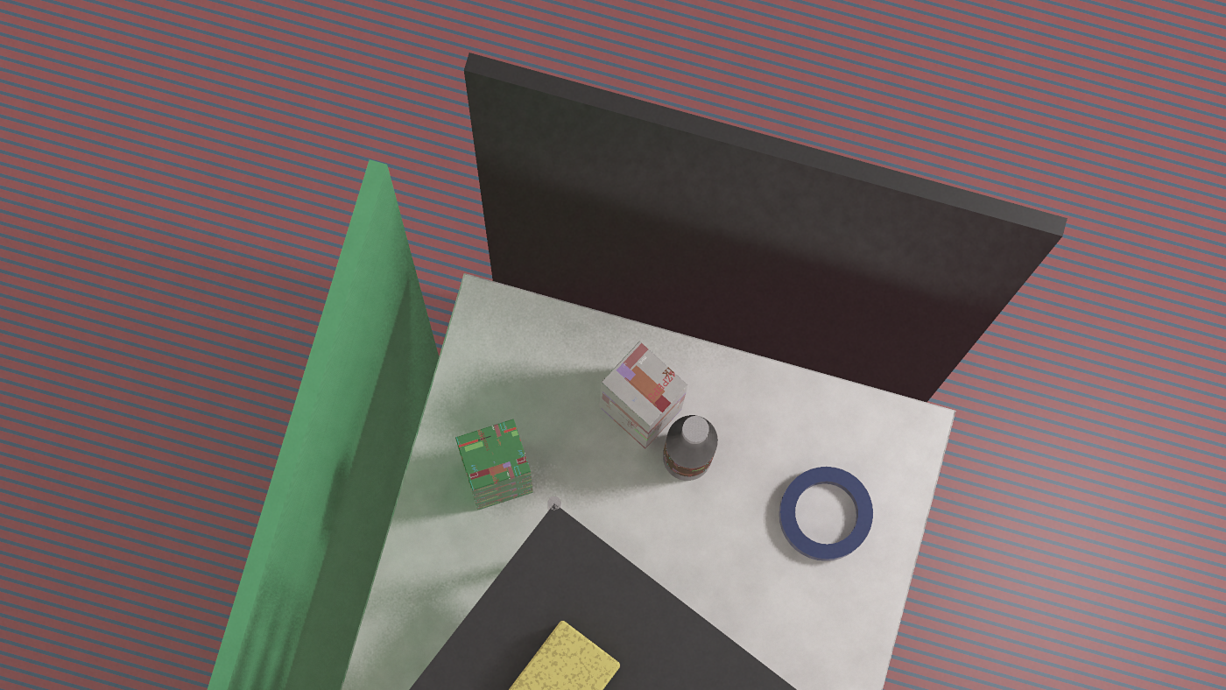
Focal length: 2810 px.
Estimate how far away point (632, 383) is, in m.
3.236
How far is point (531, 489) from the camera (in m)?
3.366
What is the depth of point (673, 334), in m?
3.441
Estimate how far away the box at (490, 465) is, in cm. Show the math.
Physical size ≈ 7.1 cm
Endpoints: (466, 474), (525, 455)
Size in the image = sqrt((525 - 466)^2 + (474 - 455)^2) = 62 px
Distance from the camera = focal length * physical size / size in the image = 2810 * 7.1 / 62 = 321.8 cm
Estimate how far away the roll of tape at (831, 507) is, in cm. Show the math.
Physical size ≈ 11.3 cm
Endpoints: (792, 546), (858, 481)
Size in the image = sqrt((858 - 792)^2 + (546 - 481)^2) = 93 px
Distance from the camera = focal length * physical size / size in the image = 2810 * 11.3 / 93 = 341.4 cm
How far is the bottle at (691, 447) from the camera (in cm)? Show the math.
Physical size ≈ 5.8 cm
Endpoints: (665, 441), (713, 453)
Size in the image = sqrt((713 - 665)^2 + (453 - 441)^2) = 49 px
Distance from the camera = focal length * physical size / size in the image = 2810 * 5.8 / 49 = 332.6 cm
